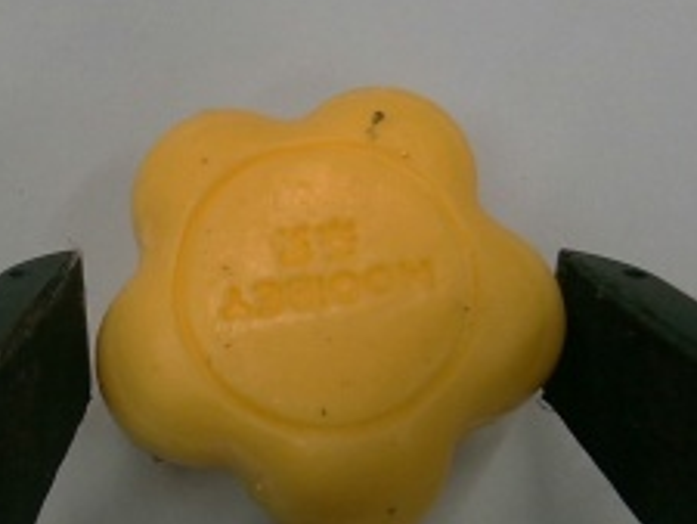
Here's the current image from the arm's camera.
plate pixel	no plate in this image
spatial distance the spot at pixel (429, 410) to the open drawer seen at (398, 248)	not in frame
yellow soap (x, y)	(333, 317)
